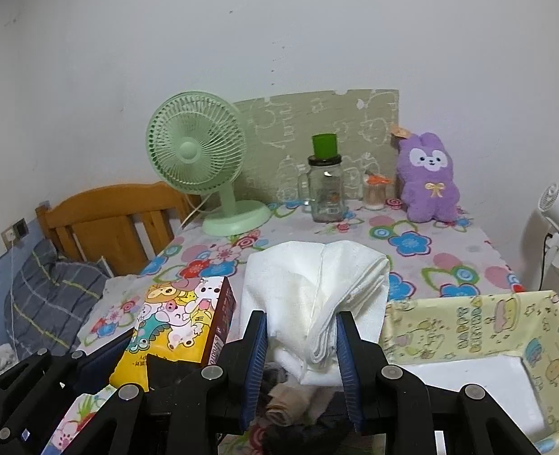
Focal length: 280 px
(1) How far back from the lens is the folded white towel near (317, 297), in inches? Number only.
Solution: 4.7
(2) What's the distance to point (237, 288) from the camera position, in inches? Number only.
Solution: 17.1
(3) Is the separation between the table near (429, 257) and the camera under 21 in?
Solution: yes
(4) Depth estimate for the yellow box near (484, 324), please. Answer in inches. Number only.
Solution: 7.8
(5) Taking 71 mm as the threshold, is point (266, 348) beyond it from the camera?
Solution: yes
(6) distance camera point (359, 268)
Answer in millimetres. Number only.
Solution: 123
